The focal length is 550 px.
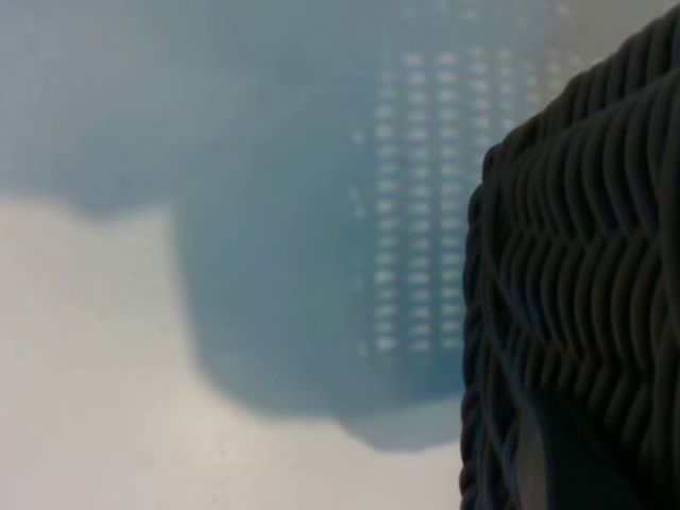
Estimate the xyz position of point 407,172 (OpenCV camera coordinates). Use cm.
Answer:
(1.8, -2.1, 16.6)

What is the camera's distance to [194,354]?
0.149 m

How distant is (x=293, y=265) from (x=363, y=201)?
28 mm

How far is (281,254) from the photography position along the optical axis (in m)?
0.154

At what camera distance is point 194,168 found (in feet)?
0.466

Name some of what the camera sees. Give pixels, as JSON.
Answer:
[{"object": "basket", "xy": [584, 266]}]

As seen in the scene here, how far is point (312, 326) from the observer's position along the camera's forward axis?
0.161m

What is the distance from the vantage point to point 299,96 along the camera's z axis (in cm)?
15.0

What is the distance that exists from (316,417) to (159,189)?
8.1 centimetres

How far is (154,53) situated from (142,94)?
1.0cm

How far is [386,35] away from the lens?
0.157 meters

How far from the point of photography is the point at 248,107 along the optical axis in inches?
5.70

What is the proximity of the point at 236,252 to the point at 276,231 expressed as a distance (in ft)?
0.041

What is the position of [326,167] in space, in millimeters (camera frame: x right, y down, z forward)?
(-6, -21, 156)

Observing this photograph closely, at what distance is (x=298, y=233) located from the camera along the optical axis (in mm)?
155
